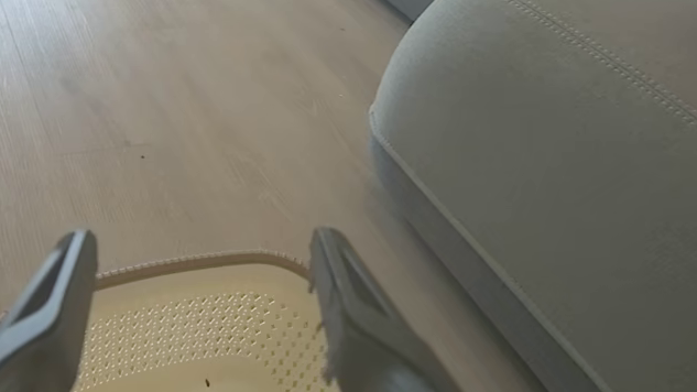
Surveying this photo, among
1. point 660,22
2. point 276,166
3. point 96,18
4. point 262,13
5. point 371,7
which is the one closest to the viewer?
point 660,22

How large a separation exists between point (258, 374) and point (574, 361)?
0.980 feet

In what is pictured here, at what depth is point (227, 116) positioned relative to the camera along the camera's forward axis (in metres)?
0.832

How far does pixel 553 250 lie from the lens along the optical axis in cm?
56.4

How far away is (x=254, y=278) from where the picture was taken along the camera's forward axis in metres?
0.476

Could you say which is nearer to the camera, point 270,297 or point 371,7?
point 270,297

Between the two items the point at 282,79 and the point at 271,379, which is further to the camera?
the point at 282,79

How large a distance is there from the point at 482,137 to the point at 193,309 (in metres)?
0.342

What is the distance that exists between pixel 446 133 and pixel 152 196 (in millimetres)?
364

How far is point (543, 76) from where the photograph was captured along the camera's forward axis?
548 mm

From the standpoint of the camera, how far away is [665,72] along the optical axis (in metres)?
0.507

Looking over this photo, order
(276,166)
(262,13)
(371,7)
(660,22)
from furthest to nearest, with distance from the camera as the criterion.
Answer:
1. (371,7)
2. (262,13)
3. (276,166)
4. (660,22)

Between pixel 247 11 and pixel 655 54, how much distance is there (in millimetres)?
780

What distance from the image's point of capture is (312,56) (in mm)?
1041

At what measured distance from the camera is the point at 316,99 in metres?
0.943

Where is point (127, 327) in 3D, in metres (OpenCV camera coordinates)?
(-0.191, 0.116, 0.442)

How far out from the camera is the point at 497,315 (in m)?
0.654

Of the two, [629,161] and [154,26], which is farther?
[154,26]

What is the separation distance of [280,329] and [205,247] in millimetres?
181

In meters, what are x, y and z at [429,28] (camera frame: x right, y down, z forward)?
(0.087, -0.187, 0.629)

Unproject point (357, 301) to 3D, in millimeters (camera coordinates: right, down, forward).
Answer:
(1, 17, 88)

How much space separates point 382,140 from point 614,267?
29.3cm

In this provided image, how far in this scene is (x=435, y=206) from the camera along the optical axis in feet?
2.175
